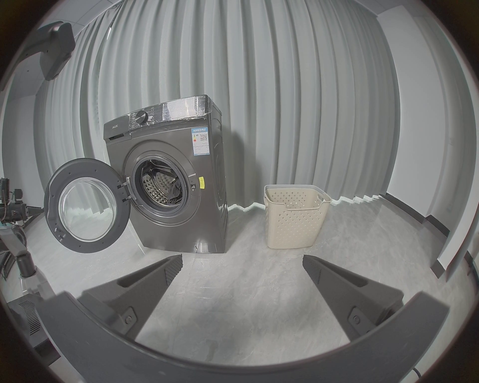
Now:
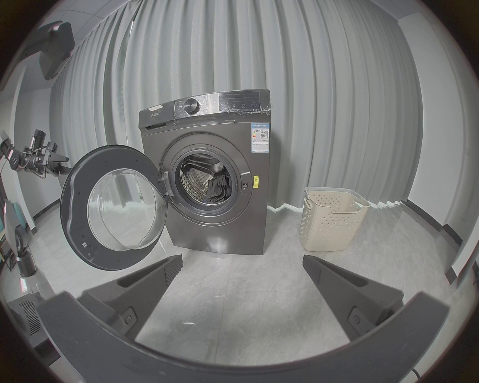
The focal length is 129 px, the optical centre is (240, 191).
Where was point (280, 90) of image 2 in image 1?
[241, 92]
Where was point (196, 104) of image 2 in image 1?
[145, 115]
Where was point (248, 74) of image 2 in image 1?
[210, 78]
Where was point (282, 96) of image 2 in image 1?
[243, 98]
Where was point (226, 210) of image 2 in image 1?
[181, 210]
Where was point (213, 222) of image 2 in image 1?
[172, 222]
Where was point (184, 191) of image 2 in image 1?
[147, 194]
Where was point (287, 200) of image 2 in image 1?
[256, 199]
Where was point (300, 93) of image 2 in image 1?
[262, 93]
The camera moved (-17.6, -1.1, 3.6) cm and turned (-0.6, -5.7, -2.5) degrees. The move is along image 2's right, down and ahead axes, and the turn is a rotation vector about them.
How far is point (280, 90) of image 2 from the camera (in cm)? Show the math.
Same point in image 1: (241, 92)
Lens distortion: too large to triangulate
Estimated depth ≈ 79.3 cm
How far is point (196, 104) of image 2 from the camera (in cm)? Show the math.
Same point in image 1: (145, 115)
Lens distortion: too large to triangulate
Estimated depth ≈ 41.7 cm
